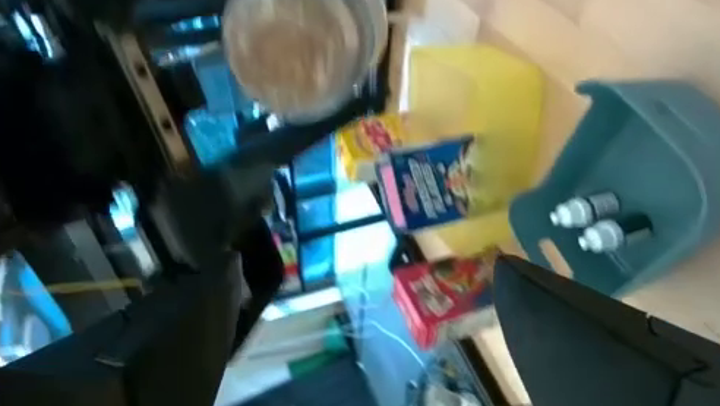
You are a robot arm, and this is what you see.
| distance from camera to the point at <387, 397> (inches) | 170.2 |
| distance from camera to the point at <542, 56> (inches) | 15.4 |
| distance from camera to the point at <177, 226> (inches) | 5.8 |
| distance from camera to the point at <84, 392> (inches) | 1.9 |
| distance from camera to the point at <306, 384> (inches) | 169.8 |
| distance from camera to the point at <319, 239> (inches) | 130.4 |
